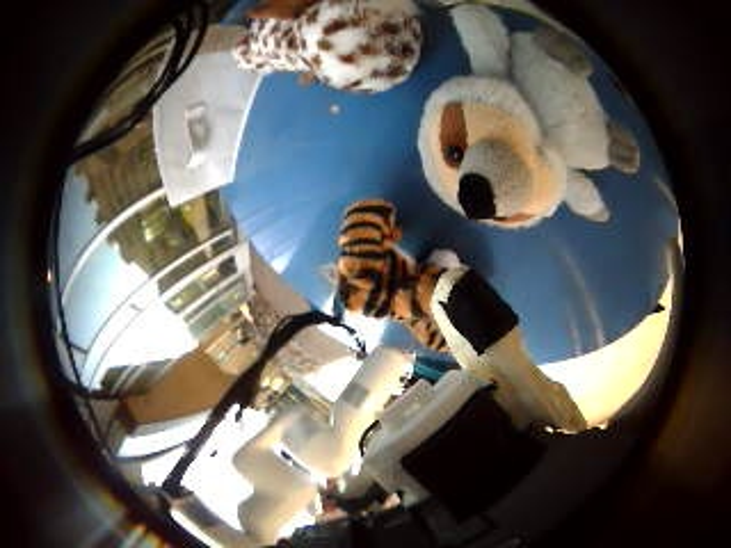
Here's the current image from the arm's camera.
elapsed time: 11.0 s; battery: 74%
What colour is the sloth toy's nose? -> The sloth toy's nose is black.
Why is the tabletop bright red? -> It isn't red; it's blue.
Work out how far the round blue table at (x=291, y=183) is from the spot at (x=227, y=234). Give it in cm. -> approx 256.4 centimetres
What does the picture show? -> A fisheye view shows a gripper by a striped plush tiger on a blue surface, with a pale sloth-like toy and a brown-spotted plush nearby.
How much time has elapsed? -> The elapsed time is 11.0 s.
